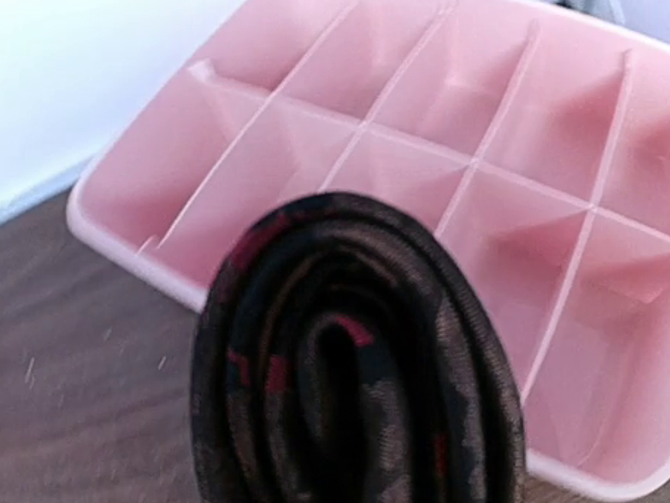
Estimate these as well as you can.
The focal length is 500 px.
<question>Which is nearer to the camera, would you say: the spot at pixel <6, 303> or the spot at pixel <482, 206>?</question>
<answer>The spot at pixel <482, 206></answer>
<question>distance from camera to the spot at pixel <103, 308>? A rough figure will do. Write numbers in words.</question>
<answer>Thirty-one centimetres</answer>
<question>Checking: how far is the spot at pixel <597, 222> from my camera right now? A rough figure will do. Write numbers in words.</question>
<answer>Twenty centimetres</answer>
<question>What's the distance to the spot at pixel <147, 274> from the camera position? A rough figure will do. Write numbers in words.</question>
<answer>Twenty-one centimetres</answer>
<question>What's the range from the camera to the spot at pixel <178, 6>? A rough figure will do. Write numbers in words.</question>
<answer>Thirty-one centimetres</answer>
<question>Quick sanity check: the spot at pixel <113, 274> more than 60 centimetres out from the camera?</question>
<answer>No</answer>
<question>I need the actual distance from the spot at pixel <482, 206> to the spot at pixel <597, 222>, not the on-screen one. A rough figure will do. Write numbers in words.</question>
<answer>Six centimetres</answer>
